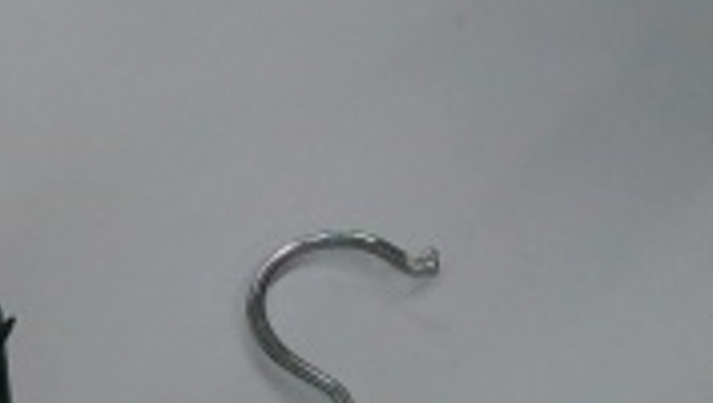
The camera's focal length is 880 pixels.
For the surface at 372,86 and the hook at 255,308, whose distance to the camera is larger?
surface at 372,86

For the surface at 392,199 and the surface at 360,2, whose distance to the camera is larger?
surface at 360,2

For the surface at 501,320 and the surface at 380,118, whose distance to the camera is larger?
surface at 380,118

For the surface at 30,296 and the surface at 66,126, whose distance to the camera is larger?
surface at 66,126

Please compute the straight-line distance between the surface at 30,296 and the hook at 255,308. Report lengths in centimeters. Digits only.
6

